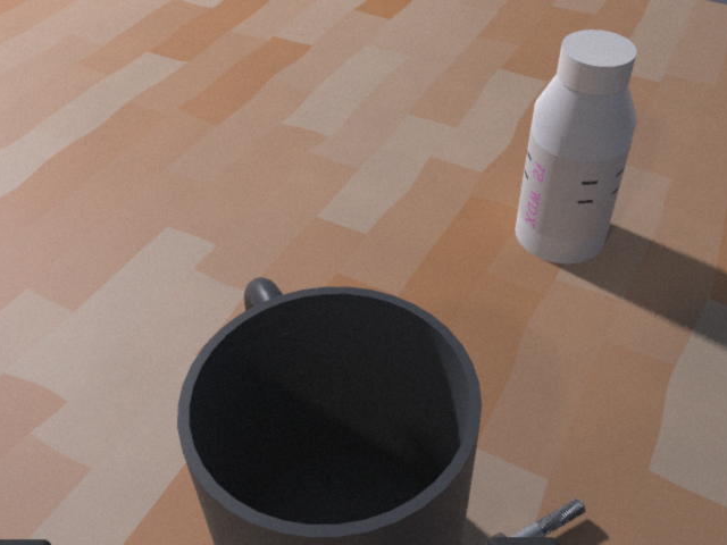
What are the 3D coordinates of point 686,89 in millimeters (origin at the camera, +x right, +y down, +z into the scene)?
(201, -114, 476)

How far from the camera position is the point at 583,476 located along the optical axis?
0.289 meters

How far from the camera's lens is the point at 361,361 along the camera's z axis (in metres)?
0.253

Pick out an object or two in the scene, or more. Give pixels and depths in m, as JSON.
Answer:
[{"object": "mug", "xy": [331, 421], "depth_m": 0.278}, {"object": "bottle", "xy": [578, 149], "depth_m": 0.323}, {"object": "bolt", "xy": [550, 521], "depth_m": 0.267}]

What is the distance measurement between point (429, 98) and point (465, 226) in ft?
0.390

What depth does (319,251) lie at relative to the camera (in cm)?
37.9

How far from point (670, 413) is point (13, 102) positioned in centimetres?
40.9

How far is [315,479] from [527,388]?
0.095m

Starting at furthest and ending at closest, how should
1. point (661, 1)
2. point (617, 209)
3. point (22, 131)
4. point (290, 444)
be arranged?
point (661, 1)
point (22, 131)
point (617, 209)
point (290, 444)

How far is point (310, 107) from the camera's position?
1.538ft

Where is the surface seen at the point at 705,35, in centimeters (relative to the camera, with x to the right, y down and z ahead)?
(23.4, -16.2, 52.3)

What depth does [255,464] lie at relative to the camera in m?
0.269

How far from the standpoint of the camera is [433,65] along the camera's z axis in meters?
0.501

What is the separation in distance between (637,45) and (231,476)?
40.9cm

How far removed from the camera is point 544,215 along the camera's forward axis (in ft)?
1.162

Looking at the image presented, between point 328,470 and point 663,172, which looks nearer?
point 328,470

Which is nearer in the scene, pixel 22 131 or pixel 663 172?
pixel 663 172

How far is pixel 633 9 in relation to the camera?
552 millimetres
